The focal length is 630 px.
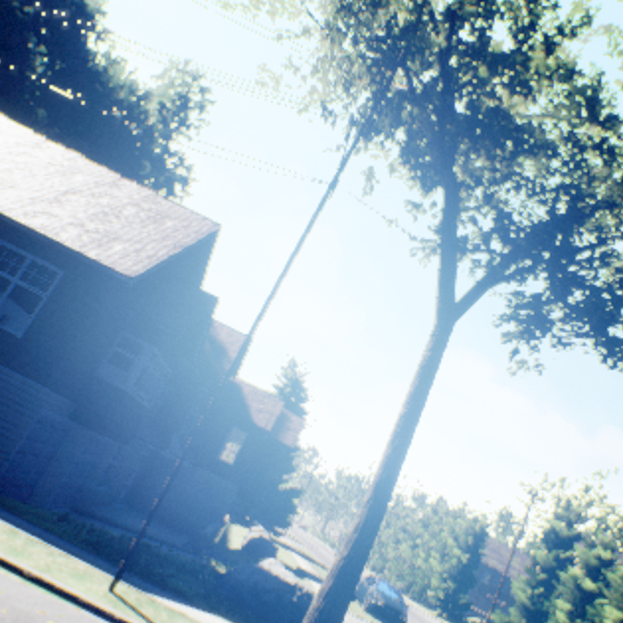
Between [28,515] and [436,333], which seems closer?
[28,515]

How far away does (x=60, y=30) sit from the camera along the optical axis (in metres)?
41.7

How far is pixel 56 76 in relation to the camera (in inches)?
1580

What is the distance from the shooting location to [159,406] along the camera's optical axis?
99.3 feet

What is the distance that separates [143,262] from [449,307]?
8.65 m

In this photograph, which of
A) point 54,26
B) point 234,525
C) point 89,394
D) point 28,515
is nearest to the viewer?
point 28,515

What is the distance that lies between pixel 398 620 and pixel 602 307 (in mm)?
19121

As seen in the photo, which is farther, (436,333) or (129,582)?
(436,333)

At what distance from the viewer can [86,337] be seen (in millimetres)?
17348

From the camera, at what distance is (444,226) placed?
56.6 feet

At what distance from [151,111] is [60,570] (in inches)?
1563

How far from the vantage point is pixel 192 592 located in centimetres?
1398

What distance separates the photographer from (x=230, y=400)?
121ft

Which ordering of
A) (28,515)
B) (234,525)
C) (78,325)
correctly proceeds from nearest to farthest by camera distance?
(28,515)
(78,325)
(234,525)

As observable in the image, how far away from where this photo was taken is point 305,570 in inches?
1361

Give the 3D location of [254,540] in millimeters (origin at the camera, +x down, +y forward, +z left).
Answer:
(12241, 33388, 2978)

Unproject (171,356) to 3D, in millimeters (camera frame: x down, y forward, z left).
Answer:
(1657, 22589, 4916)

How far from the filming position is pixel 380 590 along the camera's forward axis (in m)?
28.5

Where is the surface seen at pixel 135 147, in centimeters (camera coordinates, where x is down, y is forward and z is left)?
(-1014, 4030, 1087)

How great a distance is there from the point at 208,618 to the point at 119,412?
9.16m

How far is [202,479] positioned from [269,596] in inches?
820

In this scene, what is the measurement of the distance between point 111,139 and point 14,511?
30729 millimetres
